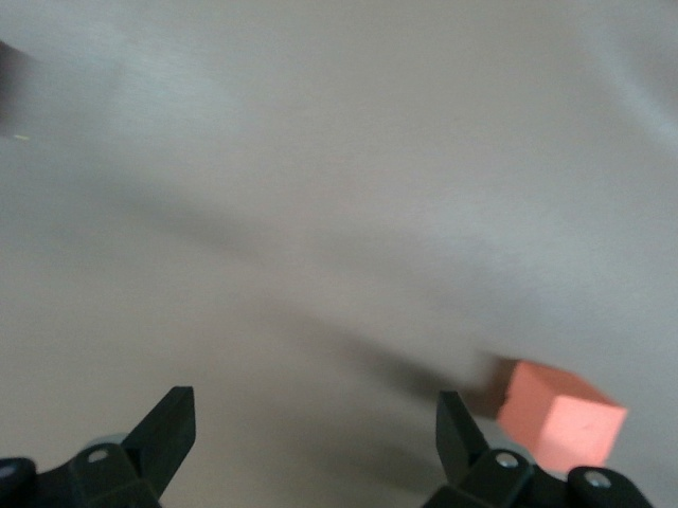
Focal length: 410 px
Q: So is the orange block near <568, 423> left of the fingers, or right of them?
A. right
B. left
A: A
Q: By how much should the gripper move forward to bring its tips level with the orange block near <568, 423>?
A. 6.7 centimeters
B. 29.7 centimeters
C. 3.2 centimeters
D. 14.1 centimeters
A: D
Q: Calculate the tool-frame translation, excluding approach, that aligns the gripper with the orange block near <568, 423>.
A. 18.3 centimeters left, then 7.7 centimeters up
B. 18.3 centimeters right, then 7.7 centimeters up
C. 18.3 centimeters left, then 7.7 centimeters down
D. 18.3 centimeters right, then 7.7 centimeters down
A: D
